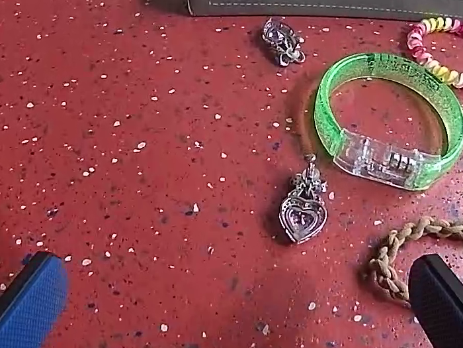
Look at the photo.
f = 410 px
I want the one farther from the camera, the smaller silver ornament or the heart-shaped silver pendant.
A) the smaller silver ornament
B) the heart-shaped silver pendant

A) the smaller silver ornament

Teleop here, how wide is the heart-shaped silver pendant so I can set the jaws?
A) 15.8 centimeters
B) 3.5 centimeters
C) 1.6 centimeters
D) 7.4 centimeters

C) 1.6 centimeters

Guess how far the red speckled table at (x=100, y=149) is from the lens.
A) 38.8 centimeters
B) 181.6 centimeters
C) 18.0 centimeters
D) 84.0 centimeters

C) 18.0 centimeters

